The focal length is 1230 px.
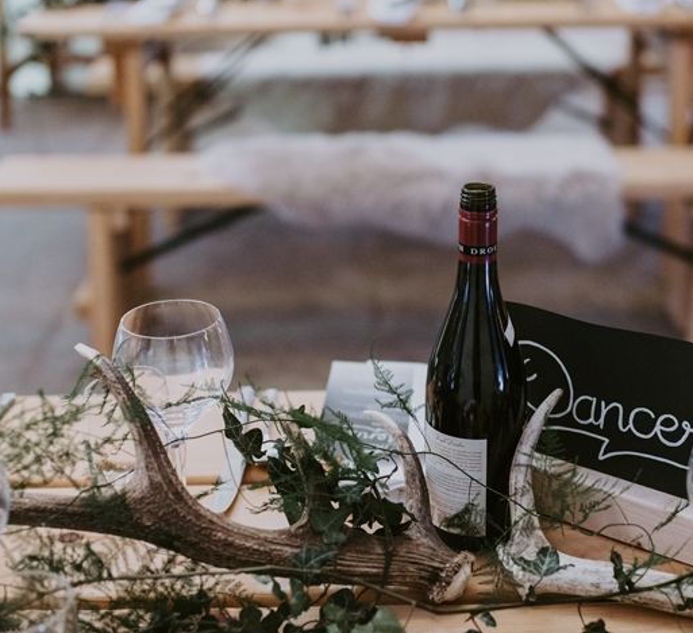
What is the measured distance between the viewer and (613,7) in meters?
3.73

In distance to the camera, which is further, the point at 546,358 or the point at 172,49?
the point at 172,49

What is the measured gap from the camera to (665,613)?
1.03 metres

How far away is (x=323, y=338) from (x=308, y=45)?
3191 mm

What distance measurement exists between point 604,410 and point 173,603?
431mm

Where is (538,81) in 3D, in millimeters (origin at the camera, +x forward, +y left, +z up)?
(4535, -697, 855)

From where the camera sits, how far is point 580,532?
1.15m

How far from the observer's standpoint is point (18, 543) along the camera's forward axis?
3.43 feet

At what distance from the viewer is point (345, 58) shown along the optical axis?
180 inches

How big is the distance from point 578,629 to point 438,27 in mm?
2738

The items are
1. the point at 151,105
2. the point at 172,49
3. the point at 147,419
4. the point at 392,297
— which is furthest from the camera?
the point at 151,105

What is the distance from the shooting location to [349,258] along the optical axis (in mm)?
4114

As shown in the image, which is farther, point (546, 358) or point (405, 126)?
point (405, 126)

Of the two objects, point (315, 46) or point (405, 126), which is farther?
point (315, 46)

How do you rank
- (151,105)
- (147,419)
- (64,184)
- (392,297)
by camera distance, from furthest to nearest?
1. (151,105)
2. (392,297)
3. (64,184)
4. (147,419)

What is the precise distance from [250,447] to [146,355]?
0.14 meters

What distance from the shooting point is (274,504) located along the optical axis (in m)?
1.08

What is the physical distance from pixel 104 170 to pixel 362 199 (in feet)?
2.25

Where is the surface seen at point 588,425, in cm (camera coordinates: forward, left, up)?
(114, -22, -10)

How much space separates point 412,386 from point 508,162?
69.5 inches

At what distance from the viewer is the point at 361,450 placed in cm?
103

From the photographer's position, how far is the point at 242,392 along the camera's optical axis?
1256 millimetres

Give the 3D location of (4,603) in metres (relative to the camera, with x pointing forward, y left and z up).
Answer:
(0.87, 0.24, -0.21)
